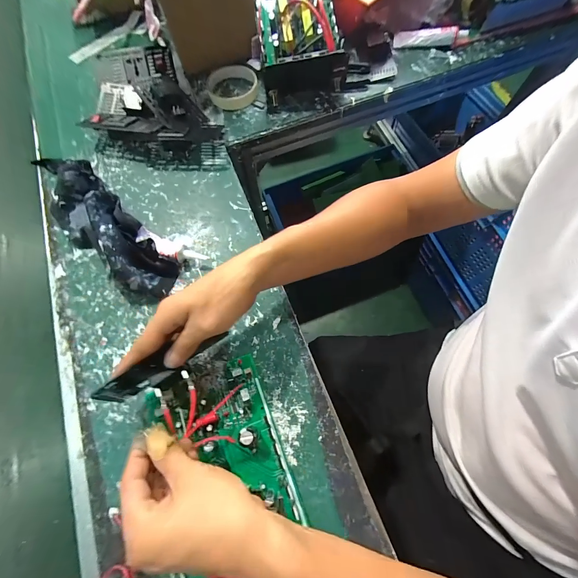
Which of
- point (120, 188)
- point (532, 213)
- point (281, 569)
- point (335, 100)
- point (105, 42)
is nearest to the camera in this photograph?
point (281, 569)

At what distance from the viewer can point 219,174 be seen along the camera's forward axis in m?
0.433

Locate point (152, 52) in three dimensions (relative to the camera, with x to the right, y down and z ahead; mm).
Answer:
(-232, -403, 477)

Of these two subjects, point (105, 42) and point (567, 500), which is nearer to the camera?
point (567, 500)

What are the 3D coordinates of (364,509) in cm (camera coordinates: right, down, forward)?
(7.9, 22.9, 29.1)

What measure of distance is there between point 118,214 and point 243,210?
0.525ft

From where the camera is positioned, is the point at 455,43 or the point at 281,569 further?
the point at 455,43

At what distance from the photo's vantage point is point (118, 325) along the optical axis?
0.354 metres

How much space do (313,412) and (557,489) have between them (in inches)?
9.42

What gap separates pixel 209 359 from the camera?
338 millimetres

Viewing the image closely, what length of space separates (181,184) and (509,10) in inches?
24.74

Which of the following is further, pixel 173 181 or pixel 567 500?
pixel 173 181

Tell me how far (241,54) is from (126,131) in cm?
29.8

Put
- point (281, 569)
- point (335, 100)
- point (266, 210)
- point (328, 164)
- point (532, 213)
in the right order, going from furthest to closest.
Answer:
point (328, 164), point (266, 210), point (335, 100), point (532, 213), point (281, 569)

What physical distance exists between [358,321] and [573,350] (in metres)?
0.880

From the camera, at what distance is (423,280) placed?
1.088 meters

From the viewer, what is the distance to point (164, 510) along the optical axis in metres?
0.194

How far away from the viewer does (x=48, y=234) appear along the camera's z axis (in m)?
0.402

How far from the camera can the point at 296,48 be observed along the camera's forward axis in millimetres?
426

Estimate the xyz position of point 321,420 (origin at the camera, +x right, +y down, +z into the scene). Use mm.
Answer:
(36, 148, 316)

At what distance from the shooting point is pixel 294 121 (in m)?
0.462

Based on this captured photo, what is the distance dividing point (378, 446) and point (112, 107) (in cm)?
73.6

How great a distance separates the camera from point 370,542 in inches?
10.83
